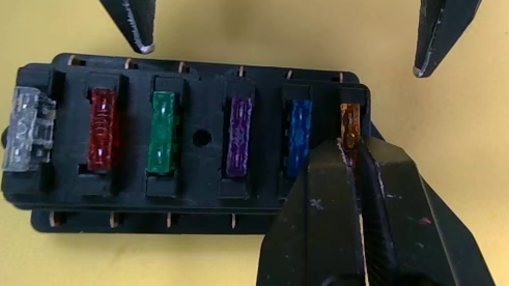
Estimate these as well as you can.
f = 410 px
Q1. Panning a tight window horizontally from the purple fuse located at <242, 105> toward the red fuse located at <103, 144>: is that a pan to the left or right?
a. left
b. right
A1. a

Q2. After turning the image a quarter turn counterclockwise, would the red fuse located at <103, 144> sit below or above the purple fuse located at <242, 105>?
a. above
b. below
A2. b

